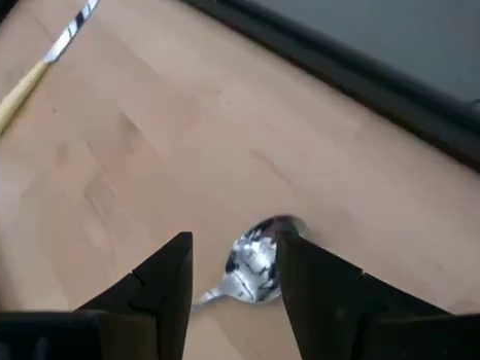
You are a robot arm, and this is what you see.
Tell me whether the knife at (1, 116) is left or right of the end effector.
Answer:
left
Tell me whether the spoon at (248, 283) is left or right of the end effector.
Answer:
right
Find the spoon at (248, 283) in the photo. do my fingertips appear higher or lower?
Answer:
higher
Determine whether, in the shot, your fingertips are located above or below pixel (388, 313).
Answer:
above
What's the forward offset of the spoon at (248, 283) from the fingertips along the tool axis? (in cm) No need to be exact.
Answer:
6
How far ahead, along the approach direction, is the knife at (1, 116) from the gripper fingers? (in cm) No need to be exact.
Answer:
30
